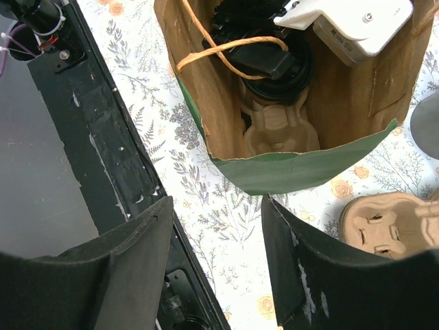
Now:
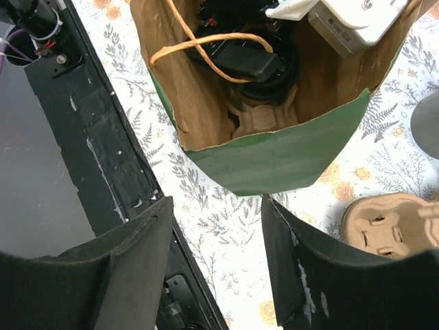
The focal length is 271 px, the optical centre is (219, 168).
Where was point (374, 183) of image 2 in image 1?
[373, 182]
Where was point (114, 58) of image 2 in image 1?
[116, 55]
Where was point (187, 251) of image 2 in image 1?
[188, 247]
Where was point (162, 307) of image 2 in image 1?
[162, 301]
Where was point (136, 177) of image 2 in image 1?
[138, 172]
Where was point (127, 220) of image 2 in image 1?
[128, 215]
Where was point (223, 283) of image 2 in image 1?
[222, 278]
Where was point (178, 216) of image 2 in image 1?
[179, 212]
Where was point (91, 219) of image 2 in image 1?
[93, 214]
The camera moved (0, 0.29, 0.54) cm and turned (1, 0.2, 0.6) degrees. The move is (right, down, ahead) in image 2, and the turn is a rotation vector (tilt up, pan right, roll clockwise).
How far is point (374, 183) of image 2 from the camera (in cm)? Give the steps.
Same point in image 1: (373, 182)
Lens distortion: small
Corrected for the turn = (373, 182) rotated by (-1, -0.2, -0.6) degrees = (372, 185)
Shift in x = 372 − 374 = -2 px, too small to triangulate
Estimated depth ≈ 38.9 cm
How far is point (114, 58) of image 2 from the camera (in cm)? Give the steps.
Same point in image 1: (116, 55)
Lens distortion: small
Corrected for the turn = (116, 55) rotated by (-1, -0.2, -0.6) degrees = (114, 61)
Shift in y = 61 − 58 = 3 px, too small to triangulate
Estimated depth ≈ 48.0 cm
